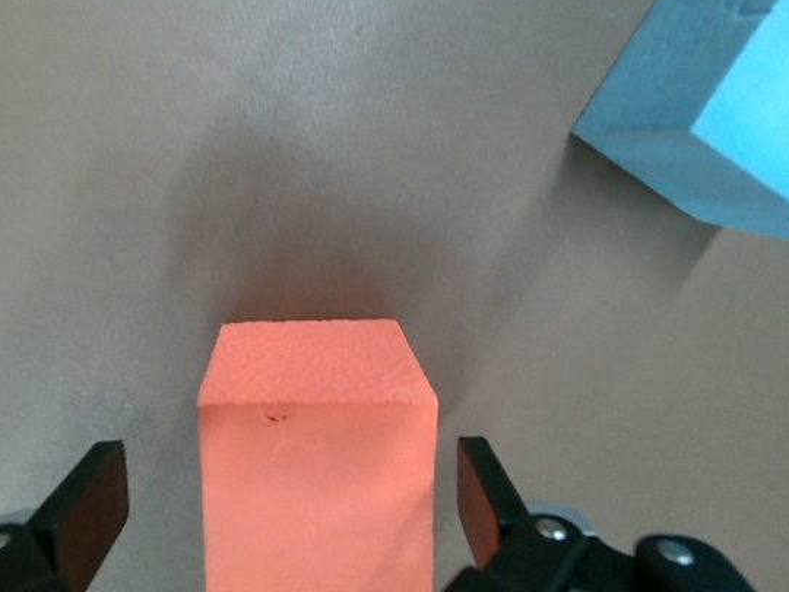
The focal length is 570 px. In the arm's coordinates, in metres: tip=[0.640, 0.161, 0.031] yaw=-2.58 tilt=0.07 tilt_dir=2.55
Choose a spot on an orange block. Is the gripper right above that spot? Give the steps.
Orange block: at (314, 468)
Where the gripper would land: (292, 449)
Offset right in the image ≈ 0.006 m
Offset up in the image ≈ 0.008 m, after correcting for the viewing angle (in raw pixels, the point is below the landing spot)
Image right, in the arm's axes = (cos(yaw), sin(yaw)) = (cos(-2.58), sin(-2.58)) = (-0.846, -0.533)
Image up, in the arm's axes = (-sin(yaw), cos(yaw)) = (0.533, -0.846)
Move = offset right × image right + offset up × image up = 0.006 × (-0.846, -0.533) + 0.008 × (0.533, -0.846) = (-0.001, -0.010) m
Goal = tip + move = (0.640, 0.161) + (-0.001, -0.010) = (0.639, 0.151) m
Distance to move = √((-0.001)² + (-0.010)²) = 0.010 m
Lined up (within 0.02 m)? 0.010 < 0.02, so yes
